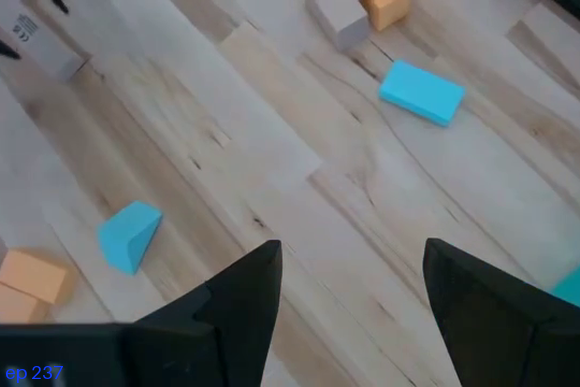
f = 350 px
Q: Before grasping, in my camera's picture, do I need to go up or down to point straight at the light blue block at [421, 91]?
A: up
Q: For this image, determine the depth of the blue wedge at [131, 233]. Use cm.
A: 27.8
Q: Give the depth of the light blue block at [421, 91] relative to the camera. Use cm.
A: 27.3
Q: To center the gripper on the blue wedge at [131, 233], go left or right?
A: left
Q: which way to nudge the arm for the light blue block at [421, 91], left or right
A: right
